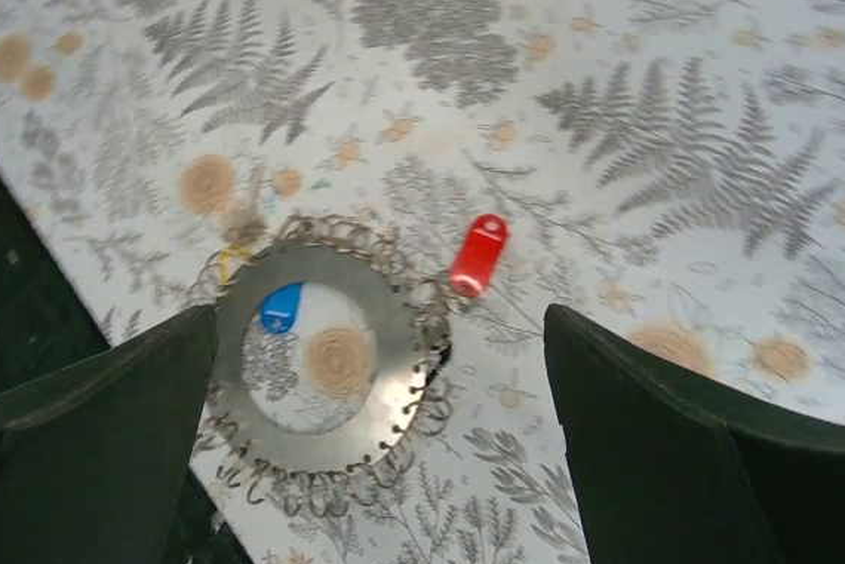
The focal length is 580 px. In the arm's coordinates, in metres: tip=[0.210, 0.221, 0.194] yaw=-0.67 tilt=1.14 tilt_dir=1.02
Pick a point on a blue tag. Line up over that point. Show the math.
Blue tag: pixel (279, 310)
Where the gripper would land: (462, 359)
Gap right in the image ≈ -0.108 m
Gap up in the image ≈ 0.029 m
Image right, in the arm's axes = (cos(yaw), sin(yaw)) = (cos(-0.67), sin(-0.67)) = (0.784, -0.621)
Image up, in the arm's axes = (-sin(yaw), cos(yaw)) = (0.621, 0.784)
Move = gap right × image right + gap up × image up = -0.108 × (0.784, -0.621) + 0.029 × (0.621, 0.784) = (-0.067, 0.090) m
Target = tip + move = (0.210, 0.221) + (-0.067, 0.090) = (0.143, 0.311) m
Length of the move = √((-0.067)² + 0.090²) = 0.112 m
Lined up before moving (within 0.02 m)? 0.112 ≥ 0.02, so no
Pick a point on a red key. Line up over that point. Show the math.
Red key: pixel (486, 238)
Where the gripper would land: (462, 359)
Gap right in the image ≈ 0.016 m
Gap up in the image ≈ 0.065 m
Image right, in the arm's axes = (cos(yaw), sin(yaw)) = (cos(-0.67), sin(-0.67)) = (0.784, -0.621)
Image up, in the arm's axes = (-sin(yaw), cos(yaw)) = (0.621, 0.784)
Move = gap right × image right + gap up × image up = 0.016 × (0.784, -0.621) + 0.065 × (0.621, 0.784) = (0.053, 0.041) m
Target = tip + move = (0.210, 0.221) + (0.053, 0.041) = (0.263, 0.262) m
Length of the move = √(0.053² + 0.041²) = 0.067 m
Lined up before moving (within 0.02 m)? 0.067 ≥ 0.02, so no
